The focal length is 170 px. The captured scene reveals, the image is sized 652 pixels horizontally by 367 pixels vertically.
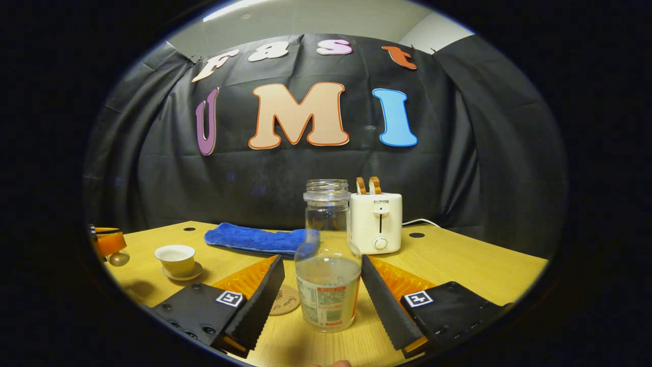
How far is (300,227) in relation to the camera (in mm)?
646

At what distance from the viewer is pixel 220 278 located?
0.746 ft

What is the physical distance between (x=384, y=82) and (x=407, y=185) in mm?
570

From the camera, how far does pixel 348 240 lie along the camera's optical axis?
0.139m

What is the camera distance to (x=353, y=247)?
136mm

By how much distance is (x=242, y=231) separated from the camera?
47.8 centimetres

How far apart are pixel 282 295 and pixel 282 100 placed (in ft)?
2.440

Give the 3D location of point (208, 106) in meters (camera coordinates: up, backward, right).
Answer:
(0.458, -0.558, -0.593)

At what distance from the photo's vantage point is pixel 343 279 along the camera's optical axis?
118 mm

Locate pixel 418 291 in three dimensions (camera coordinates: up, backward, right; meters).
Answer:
(-0.079, -0.075, 0.061)

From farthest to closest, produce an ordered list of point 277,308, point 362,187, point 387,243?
1. point 362,187
2. point 387,243
3. point 277,308

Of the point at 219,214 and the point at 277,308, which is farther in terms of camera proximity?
the point at 219,214

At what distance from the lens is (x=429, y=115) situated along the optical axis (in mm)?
597

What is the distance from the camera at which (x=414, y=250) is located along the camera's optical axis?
1.282 ft

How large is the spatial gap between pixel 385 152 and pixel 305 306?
24.58 inches

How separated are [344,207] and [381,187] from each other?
1.718 ft

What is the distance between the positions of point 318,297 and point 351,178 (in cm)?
53.7

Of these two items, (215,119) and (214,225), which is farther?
(214,225)

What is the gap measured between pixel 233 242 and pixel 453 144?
0.982m

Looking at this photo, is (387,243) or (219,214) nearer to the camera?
(387,243)

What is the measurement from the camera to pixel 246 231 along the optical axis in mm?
488

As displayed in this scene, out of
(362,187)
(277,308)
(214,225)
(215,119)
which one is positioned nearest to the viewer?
(277,308)

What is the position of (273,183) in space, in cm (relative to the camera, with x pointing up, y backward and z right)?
(1.7, -62.0, -20.9)
